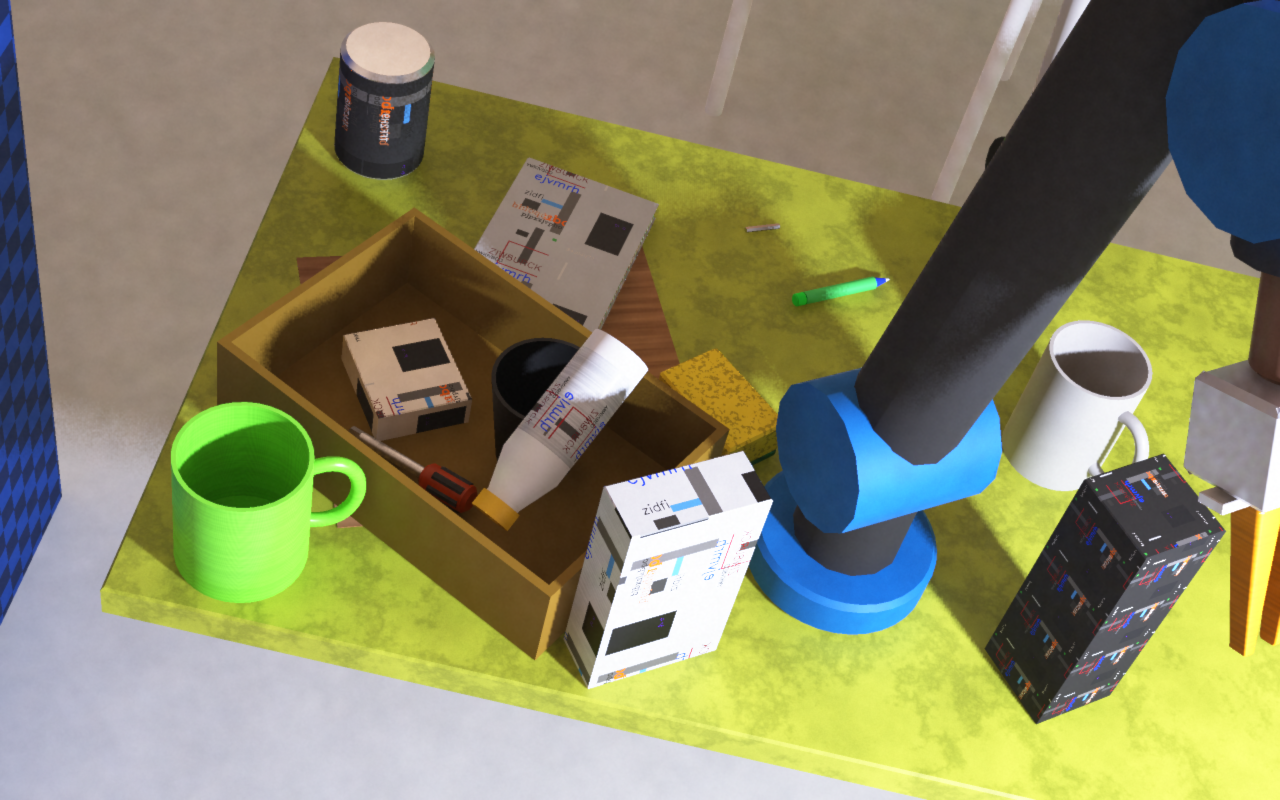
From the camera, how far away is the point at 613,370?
118.6 cm

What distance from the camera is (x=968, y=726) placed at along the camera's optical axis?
1.226m

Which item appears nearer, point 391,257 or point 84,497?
point 391,257

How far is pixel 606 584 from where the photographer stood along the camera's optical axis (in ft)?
3.668

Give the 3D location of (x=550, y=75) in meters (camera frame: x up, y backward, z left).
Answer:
(0.507, -2.795, 0.140)

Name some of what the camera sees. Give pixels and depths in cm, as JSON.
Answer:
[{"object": "screwdriver", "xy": [428, 475], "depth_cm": 125.3}, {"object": "book", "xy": [568, 239], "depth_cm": 144.2}]

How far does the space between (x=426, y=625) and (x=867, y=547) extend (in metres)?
0.304

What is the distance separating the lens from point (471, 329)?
4.521 ft

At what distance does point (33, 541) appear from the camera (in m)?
2.051

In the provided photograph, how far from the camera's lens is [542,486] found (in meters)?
1.181

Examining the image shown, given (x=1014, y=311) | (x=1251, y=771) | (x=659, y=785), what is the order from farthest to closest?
(x=659, y=785)
(x=1251, y=771)
(x=1014, y=311)

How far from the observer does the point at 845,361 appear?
1433 millimetres

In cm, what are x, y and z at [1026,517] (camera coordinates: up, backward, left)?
(-8.9, -135.9, -29.3)

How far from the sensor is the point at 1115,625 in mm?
1156

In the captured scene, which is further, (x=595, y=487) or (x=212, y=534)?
(x=595, y=487)

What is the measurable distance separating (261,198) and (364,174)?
1.090m

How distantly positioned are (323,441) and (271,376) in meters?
0.057

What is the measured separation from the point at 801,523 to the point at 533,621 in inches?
8.16
